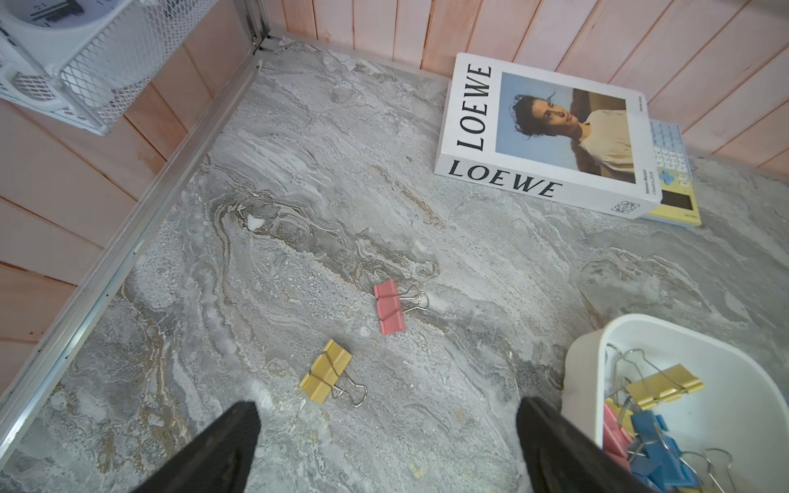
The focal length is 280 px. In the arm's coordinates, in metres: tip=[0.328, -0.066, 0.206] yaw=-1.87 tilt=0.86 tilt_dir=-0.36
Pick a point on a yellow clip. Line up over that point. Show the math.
Yellow clip: at (661, 387)
Going straight down, the gripper lands at: (373, 386)
Gap right in the picture ≈ 0.263 m
Gap up in the picture ≈ -0.001 m
Picture right, in the arm's axes = (cos(yaw), sin(yaw)) = (cos(-1.87), sin(-1.87)) = (-0.295, -0.956)
Picture up, in the arm's axes = (-sin(yaw), cos(yaw)) = (0.956, -0.295)
Move = gap right × picture right + gap up × picture up = 0.263 × (-0.295, -0.956) + (-0.001) × (0.956, -0.295) = (-0.079, -0.251) m
New position = tip + move = (0.328, -0.066) + (-0.079, -0.251) = (0.249, -0.317) m
Distance to move = √((-0.079)² + (-0.251)²) = 0.263 m
Lined up already (within 0.02 m)? 0.263 ≥ 0.02, so no
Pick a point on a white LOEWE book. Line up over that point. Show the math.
White LOEWE book: at (543, 134)
Going straight down, the gripper lands at: (373, 386)
Gap right in the picture ≈ 0.208 m
Gap up in the picture ≈ 0.271 m
Picture right, in the arm's axes = (cos(yaw), sin(yaw)) = (cos(-1.87), sin(-1.87)) = (-0.295, -0.956)
Picture up, in the arm's axes = (-sin(yaw), cos(yaw)) = (0.956, -0.295)
Move = gap right × picture right + gap up × picture up = 0.208 × (-0.295, -0.956) + 0.271 × (0.956, -0.295) = (0.198, -0.279) m
New position = tip + move = (0.328, -0.066) + (0.198, -0.279) = (0.526, -0.345) m
Distance to move = √(0.198² + (-0.279)²) = 0.342 m
Lined up already (within 0.02 m)? 0.342 ≥ 0.02, so no
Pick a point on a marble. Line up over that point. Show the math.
Marble: at (316, 209)
Going straight down, the gripper lands at: (373, 386)
Gap right in the picture ≈ -0.073 m
Gap up in the picture ≈ 0.185 m
Picture right, in the arm's axes = (cos(yaw), sin(yaw)) = (cos(-1.87), sin(-1.87)) = (-0.295, -0.956)
Picture up, in the arm's axes = (-sin(yaw), cos(yaw)) = (0.956, -0.295)
Move = gap right × picture right + gap up × picture up = -0.073 × (-0.295, -0.956) + 0.185 × (0.956, -0.295) = (0.198, 0.015) m
New position = tip + move = (0.328, -0.066) + (0.198, 0.015) = (0.526, -0.051) m
Distance to move = √(0.198² + 0.015²) = 0.199 m
Lined up already (within 0.02 m)? 0.199 ≥ 0.02, so no
